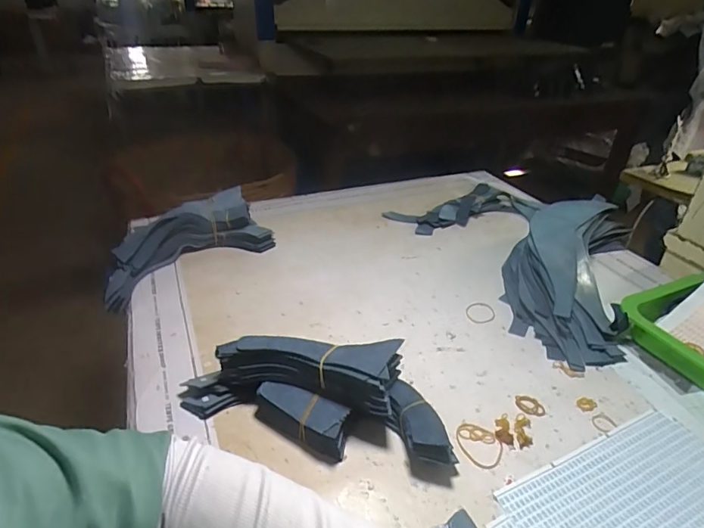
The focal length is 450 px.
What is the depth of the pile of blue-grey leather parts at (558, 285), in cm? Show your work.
Edge pixels: (578, 199), (578, 371)
Physical span: about 23.8 cm
Span in the image = 371 - 199 = 172 px
Distance from the camera = focal length * physical span / span in the image = 450 * 23.8 / 172 = 62.3 cm
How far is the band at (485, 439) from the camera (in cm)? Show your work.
Edge pixels: (456, 444), (503, 444)
Physical span: about 4.2 cm
Span in the image = 503 - 456 = 47 px
Distance from the camera = focal length * physical span / span in the image = 450 * 4.2 / 47 = 40.2 cm
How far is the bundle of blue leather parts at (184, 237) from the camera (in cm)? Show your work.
Edge pixels: (104, 302), (272, 232)
Physical span: about 25.8 cm
Span in the image = sqrt((272 - 104)^2 + (302 - 232)^2) = 182 px
Distance from the camera = focal length * physical span / span in the image = 450 * 25.8 / 182 = 63.8 cm
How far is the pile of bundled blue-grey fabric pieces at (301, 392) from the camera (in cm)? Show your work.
Edge pixels: (180, 402), (435, 409)
Physical span: about 23.4 cm
Span in the image = sqrt((435 - 180)^2 + (409 - 402)^2) = 255 px
Distance from the camera = focal length * physical span / span in the image = 450 * 23.4 / 255 = 41.3 cm
